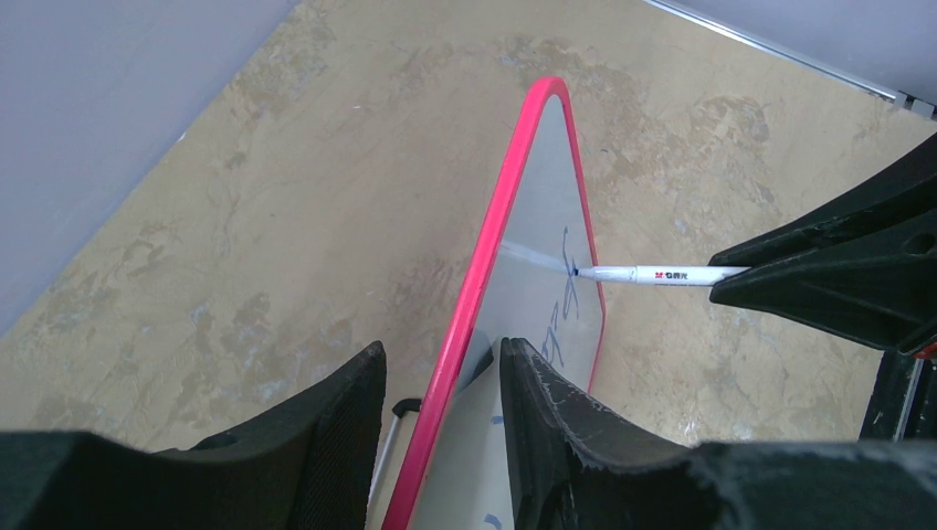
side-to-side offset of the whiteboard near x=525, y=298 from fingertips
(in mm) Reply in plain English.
For the fingers to line up with the whiteboard near x=525, y=298, the hand should shift 25 millimetres to the right.
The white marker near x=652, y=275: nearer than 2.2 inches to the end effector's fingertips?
no
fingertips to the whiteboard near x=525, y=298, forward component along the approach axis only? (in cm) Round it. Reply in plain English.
The forward offset of the whiteboard near x=525, y=298 from the gripper's fingertips along the tool axis is 2 centimetres.
